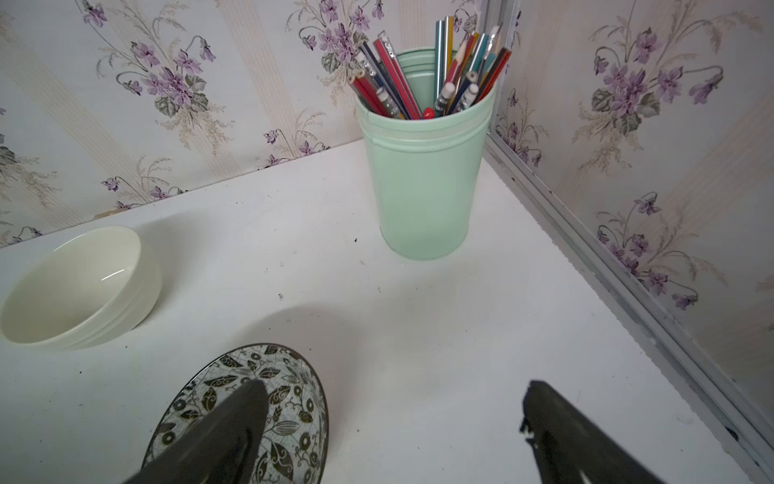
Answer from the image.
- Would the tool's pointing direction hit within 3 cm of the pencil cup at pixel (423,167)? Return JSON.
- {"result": false}
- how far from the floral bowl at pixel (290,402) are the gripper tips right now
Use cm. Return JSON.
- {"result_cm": 16.6}
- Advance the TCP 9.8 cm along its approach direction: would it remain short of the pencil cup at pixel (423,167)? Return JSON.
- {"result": true}
